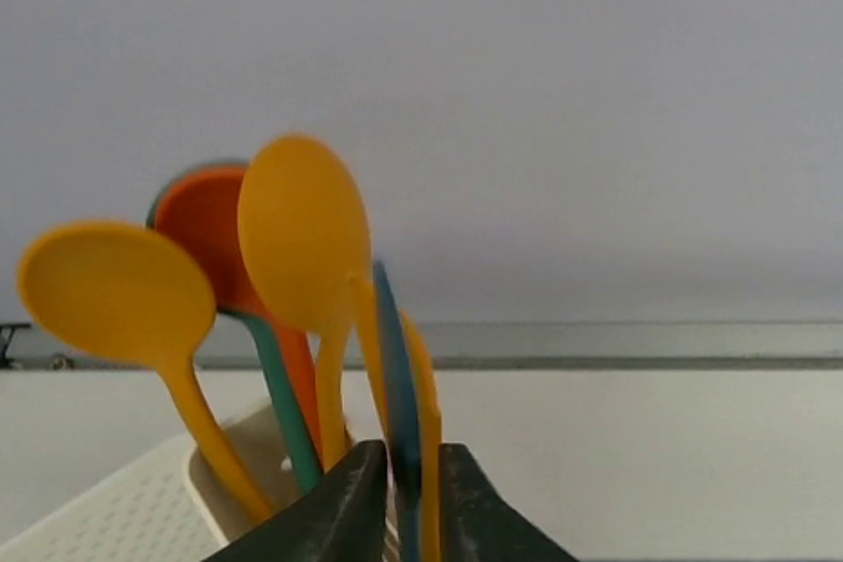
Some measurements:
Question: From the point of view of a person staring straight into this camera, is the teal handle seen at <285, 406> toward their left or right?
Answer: right

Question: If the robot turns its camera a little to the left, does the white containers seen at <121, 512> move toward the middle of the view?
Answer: yes

